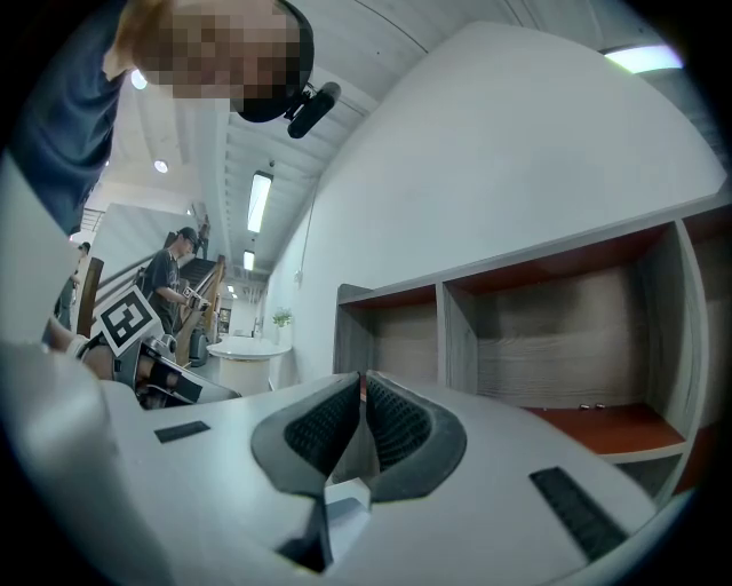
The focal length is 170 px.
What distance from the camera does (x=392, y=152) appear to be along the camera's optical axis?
25.72 inches

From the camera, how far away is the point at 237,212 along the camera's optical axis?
7.268ft

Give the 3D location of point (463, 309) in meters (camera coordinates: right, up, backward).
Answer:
(0.162, -0.030, -0.265)

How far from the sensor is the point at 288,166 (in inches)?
61.88

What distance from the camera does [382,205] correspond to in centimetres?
64.3

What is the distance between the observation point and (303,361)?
3.441ft

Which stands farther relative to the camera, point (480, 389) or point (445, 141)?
point (445, 141)

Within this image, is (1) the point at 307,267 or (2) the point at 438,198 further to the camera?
(1) the point at 307,267

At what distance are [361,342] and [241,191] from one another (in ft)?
8.503

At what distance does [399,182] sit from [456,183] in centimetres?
26.1

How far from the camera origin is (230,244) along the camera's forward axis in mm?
3101

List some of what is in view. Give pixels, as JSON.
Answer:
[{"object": "white paper", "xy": [344, 505]}]

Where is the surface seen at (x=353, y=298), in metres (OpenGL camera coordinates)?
(-0.032, -0.017, -0.441)

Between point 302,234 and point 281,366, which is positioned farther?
point 302,234

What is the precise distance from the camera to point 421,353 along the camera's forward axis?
38.7cm

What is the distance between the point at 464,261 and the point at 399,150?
0.612m

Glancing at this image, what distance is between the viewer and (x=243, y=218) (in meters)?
2.370

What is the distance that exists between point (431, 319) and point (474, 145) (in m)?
0.483
